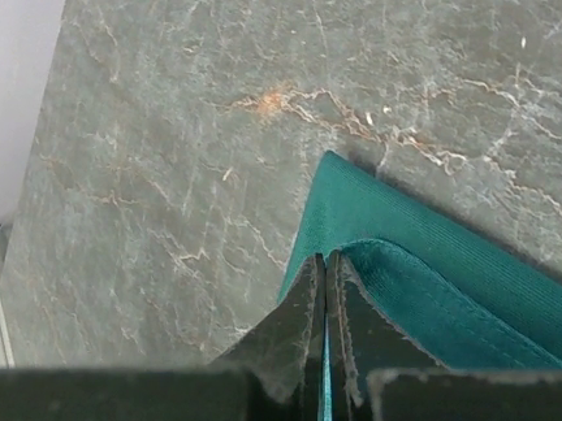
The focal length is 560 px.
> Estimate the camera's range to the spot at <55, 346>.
39.1 cm
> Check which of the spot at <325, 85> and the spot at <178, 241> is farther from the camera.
the spot at <178, 241>
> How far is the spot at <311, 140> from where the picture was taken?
18.6 cm
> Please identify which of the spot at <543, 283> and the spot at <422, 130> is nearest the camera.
the spot at <543, 283>
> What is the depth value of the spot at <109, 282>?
31.9 cm
